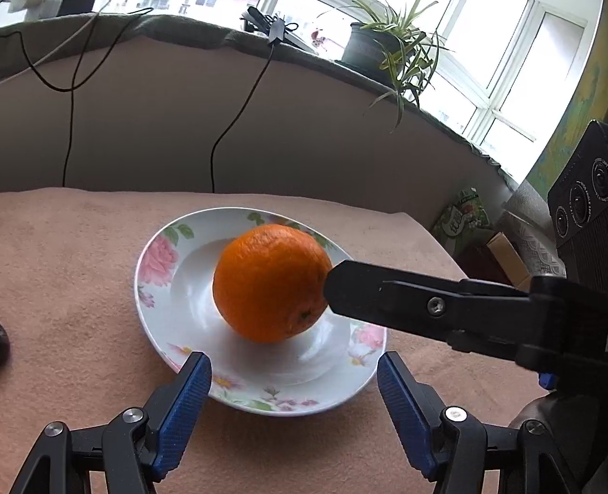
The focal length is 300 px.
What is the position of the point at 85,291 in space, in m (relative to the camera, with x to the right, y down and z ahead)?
(-0.149, 0.026, 0.159)

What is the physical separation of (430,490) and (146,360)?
202 mm

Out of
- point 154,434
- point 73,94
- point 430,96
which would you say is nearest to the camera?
point 154,434

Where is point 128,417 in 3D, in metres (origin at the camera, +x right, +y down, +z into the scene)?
(-0.051, 0.048, 0.064)

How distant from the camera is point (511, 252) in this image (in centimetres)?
67.0

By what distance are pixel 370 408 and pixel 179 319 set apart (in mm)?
137

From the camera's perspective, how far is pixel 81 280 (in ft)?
0.537

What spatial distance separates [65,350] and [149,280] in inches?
2.81

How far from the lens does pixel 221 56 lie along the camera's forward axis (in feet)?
1.083

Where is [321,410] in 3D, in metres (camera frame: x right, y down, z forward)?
(0.009, 0.081, 0.131)

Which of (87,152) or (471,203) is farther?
(471,203)

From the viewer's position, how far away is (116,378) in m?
0.128

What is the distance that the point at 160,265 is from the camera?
0.581 ft

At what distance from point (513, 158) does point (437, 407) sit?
2.122 meters

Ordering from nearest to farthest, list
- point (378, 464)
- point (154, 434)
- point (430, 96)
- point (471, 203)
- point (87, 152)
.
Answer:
1. point (154, 434)
2. point (378, 464)
3. point (87, 152)
4. point (471, 203)
5. point (430, 96)

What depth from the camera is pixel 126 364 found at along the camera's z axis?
0.452 ft

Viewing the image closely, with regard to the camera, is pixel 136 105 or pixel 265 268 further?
pixel 136 105

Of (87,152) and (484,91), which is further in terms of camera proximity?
(484,91)

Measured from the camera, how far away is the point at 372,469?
0.136 m

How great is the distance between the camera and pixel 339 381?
6.24 inches

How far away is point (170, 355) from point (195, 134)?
348 millimetres

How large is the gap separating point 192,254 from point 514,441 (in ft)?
0.706

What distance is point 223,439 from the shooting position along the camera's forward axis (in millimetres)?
126
